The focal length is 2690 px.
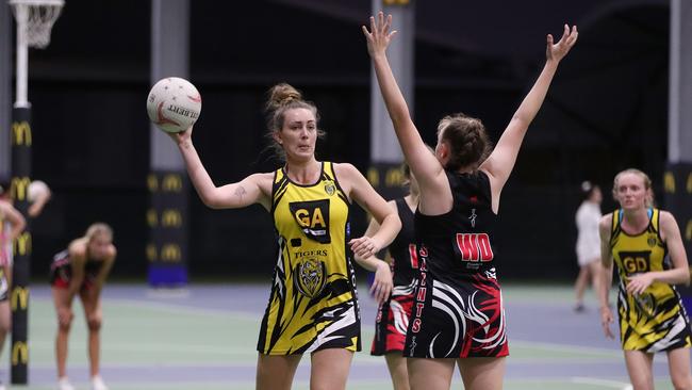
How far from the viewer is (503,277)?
204 feet

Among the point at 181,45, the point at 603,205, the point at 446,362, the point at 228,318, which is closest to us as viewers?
the point at 446,362

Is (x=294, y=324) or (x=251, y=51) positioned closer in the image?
(x=294, y=324)

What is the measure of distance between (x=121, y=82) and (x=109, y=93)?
0.72 meters

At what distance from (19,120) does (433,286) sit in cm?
1364

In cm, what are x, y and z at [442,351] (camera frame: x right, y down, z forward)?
(45, 73, 1266)

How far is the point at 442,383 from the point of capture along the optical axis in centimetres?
1264

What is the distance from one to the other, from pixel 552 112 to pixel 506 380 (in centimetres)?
3974

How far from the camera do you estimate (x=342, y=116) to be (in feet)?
228

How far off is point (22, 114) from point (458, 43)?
4092 cm

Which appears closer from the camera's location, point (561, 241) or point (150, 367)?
point (150, 367)

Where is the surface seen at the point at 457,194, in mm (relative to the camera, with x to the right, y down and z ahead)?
(526, -3, 12703)

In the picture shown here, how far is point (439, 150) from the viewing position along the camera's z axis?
12930 mm

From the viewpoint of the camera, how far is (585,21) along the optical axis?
59.0 metres

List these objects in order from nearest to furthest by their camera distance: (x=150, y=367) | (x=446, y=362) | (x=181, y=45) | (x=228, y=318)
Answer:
1. (x=446, y=362)
2. (x=150, y=367)
3. (x=228, y=318)
4. (x=181, y=45)

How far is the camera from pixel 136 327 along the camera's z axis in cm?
3762

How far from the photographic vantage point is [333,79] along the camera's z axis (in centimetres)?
6794

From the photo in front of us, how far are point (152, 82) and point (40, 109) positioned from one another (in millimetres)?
13870

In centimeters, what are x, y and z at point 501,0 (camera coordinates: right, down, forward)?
(367, -458, 6331)

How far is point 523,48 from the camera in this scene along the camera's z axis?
213 feet

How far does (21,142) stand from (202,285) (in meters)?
32.4

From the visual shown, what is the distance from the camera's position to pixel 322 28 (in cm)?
6875

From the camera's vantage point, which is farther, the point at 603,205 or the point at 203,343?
the point at 603,205
